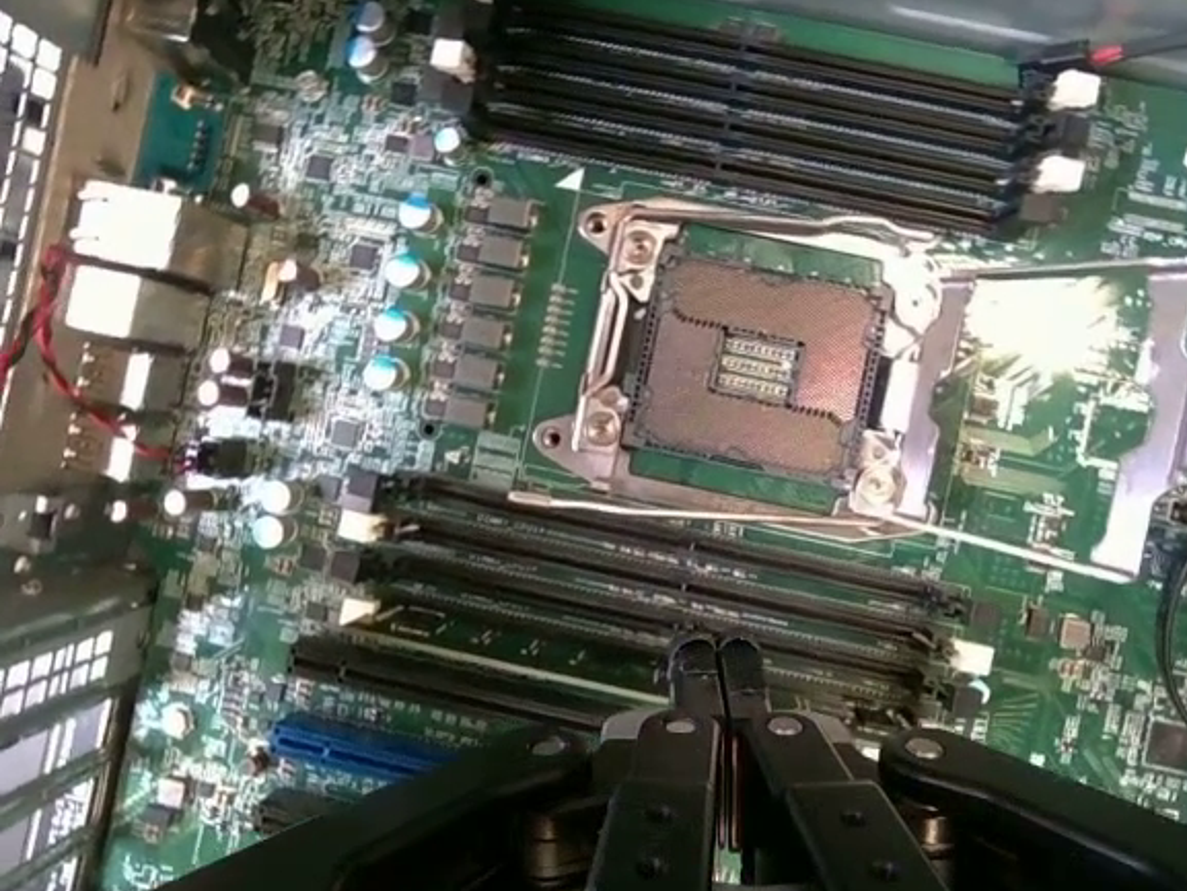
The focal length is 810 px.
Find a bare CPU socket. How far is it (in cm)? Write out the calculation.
Location: (747, 365)
Edges: (640, 346), (873, 389)
Size in the image = √((873 - 640)² + (389 - 346)²) = 237 px
True size ≈ 5.9 cm
Distance from the camera = focal length · true size / size in the image = 810 · 5.9 / 237 = 20.2 cm
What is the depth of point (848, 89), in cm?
20.1
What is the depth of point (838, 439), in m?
0.200
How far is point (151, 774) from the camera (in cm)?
21.0
